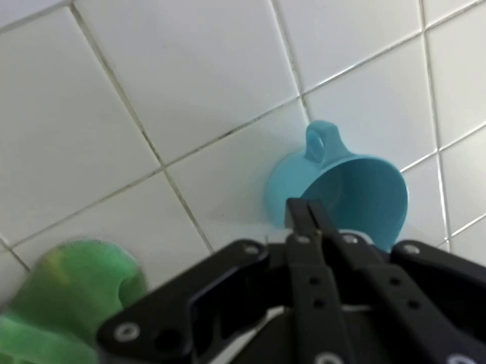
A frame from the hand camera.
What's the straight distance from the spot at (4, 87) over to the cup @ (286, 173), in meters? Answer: ~0.181 meters.
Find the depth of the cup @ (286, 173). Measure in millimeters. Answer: ~269 millimeters.
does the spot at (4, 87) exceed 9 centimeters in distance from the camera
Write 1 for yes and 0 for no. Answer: 1
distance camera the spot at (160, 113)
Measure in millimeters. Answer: ~239 millimeters.
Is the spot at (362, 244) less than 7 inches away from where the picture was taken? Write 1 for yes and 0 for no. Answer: 1
